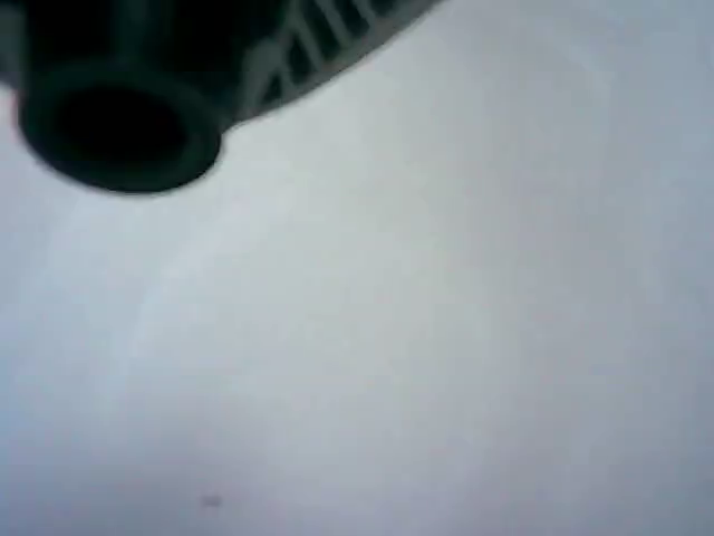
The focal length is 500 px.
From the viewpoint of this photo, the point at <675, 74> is 158 millimeters away.
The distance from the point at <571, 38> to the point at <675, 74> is 36 millimeters.
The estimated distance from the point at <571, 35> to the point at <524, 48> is 14 millimeters.
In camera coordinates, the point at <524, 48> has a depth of 155 millimeters.
